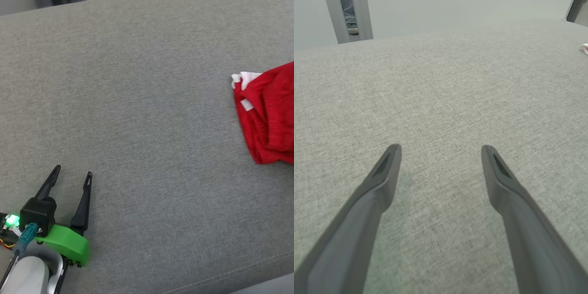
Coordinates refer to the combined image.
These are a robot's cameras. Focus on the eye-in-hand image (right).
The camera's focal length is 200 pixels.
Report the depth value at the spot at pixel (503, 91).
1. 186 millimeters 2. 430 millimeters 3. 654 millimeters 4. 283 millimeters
1. 186 millimeters

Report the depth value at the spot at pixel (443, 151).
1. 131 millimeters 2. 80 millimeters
1. 131 millimeters

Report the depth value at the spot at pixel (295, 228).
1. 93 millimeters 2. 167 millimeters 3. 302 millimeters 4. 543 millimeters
1. 93 millimeters

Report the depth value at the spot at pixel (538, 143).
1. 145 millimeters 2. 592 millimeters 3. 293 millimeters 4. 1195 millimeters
1. 145 millimeters

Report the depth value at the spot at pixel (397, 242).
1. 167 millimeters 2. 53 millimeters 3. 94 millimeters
3. 94 millimeters

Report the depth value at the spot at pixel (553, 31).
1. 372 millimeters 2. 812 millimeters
1. 372 millimeters

